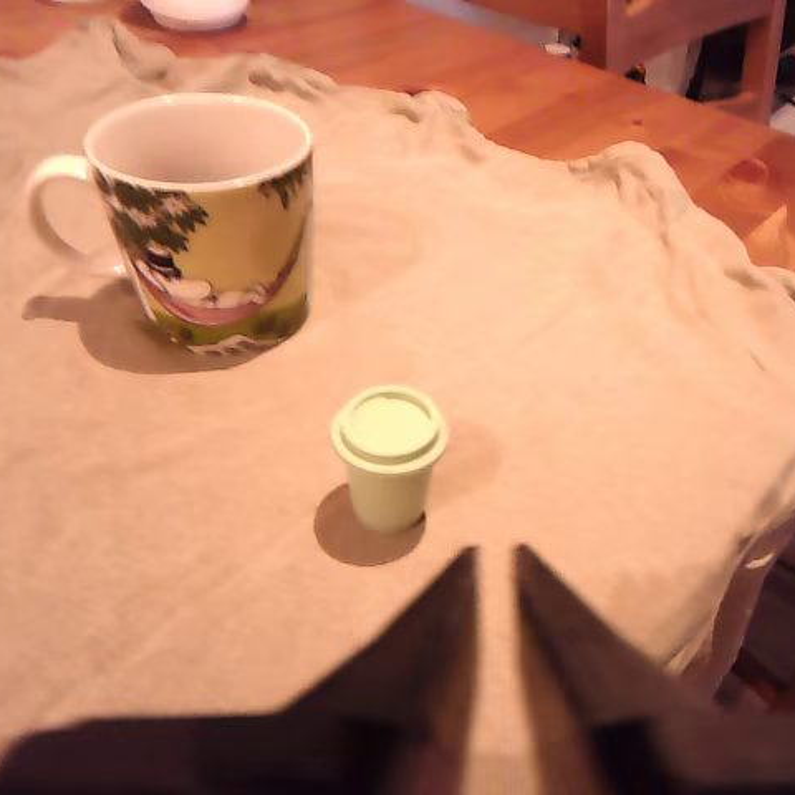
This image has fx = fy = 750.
[INFO] deeper object, the pale green capsule located at x=388, y=454 vs the mug located at x=212, y=216: mug
